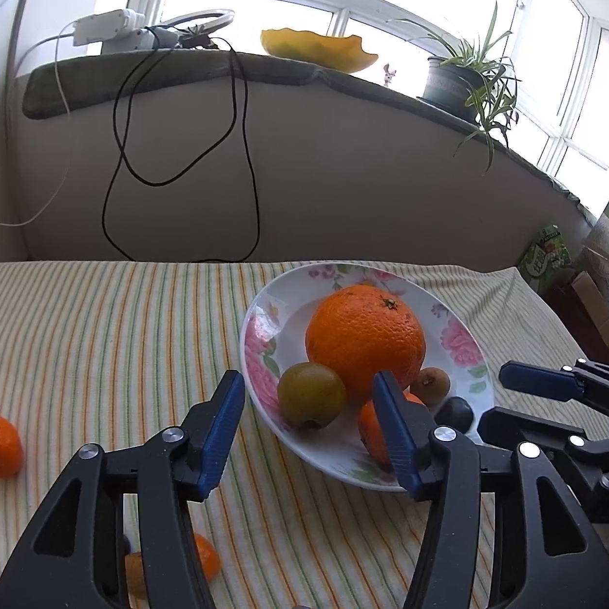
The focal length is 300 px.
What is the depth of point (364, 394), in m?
0.156
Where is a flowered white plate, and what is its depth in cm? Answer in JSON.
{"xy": [278, 317], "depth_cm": 19.8}
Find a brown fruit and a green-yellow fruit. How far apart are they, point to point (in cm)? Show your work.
Brown fruit: pixel (432, 383), depth ~ 18.1 cm
Green-yellow fruit: pixel (310, 392), depth ~ 13.3 cm
Difference in the image plane ~ 8.2 cm
Depth difference = 18.1 - 13.3 = 4.8 cm
Total distance = sqrt(difference in the image plane**2 + depth difference**2) = sqrt(8.2**2 + 4.8**2) = 9.5 cm
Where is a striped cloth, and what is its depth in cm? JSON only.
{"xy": [80, 352], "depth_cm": 15.5}
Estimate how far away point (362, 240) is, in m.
0.540
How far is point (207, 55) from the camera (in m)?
0.267
